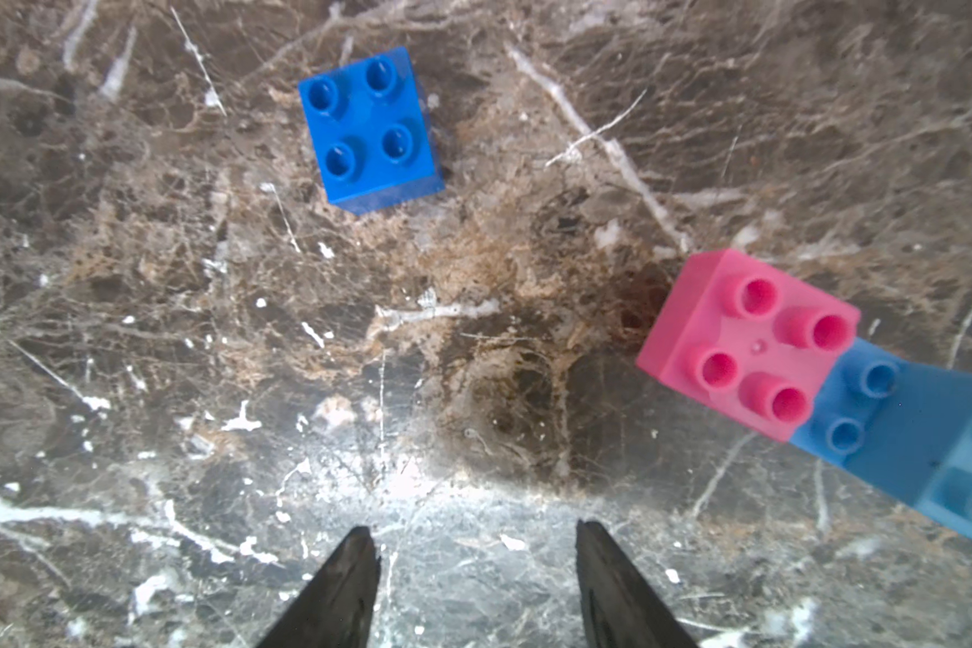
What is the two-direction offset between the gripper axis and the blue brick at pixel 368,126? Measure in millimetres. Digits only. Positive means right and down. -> -30, -89
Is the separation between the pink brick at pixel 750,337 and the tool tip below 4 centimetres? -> no
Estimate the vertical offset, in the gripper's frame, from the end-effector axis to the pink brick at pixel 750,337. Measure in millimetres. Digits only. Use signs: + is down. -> -50
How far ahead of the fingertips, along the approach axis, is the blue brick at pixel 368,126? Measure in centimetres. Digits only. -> 5.2
